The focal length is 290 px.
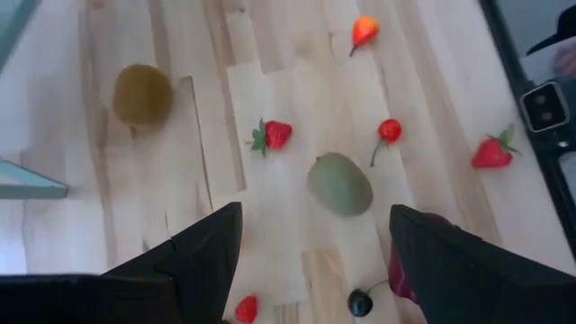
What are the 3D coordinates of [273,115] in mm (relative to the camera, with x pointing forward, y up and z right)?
(343, 58, -20)

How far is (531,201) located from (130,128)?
0.462 m

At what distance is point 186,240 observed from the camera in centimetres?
7.4

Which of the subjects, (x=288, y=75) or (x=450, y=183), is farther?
(x=288, y=75)

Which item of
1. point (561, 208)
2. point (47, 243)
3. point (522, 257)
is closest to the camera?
point (522, 257)

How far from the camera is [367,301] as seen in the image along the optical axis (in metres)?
0.286

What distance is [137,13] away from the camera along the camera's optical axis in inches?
14.98

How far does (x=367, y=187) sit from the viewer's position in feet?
0.938

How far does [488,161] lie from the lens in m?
0.298

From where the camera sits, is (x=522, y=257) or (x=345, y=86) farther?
(x=345, y=86)

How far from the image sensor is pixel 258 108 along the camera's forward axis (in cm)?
34.6

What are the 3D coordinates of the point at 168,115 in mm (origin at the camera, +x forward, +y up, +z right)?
(353, 60, -148)

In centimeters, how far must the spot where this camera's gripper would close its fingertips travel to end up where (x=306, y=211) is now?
21.5

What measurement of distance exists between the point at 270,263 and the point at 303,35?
27.1 cm

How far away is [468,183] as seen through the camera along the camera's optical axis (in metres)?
0.314

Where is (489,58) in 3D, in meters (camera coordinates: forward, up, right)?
(0.335, 0.123, 0.231)

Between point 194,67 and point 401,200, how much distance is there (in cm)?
29.2

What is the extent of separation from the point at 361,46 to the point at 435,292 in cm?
32.6

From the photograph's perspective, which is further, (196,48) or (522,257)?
(196,48)

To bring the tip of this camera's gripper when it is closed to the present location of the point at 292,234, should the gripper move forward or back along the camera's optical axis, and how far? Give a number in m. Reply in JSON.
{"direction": "forward", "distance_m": 0.209}

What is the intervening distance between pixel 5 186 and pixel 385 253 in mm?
381

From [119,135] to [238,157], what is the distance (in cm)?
15.2

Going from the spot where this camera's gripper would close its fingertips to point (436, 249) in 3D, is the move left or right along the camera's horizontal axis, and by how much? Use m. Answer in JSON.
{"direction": "right", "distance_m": 0.029}

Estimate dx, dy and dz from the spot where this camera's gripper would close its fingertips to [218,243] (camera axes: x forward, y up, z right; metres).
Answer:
(-0.030, -0.003, -0.030)

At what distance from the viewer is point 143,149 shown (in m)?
0.348

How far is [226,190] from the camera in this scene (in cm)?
33.3

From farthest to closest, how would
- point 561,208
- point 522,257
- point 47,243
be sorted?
point 47,243, point 561,208, point 522,257
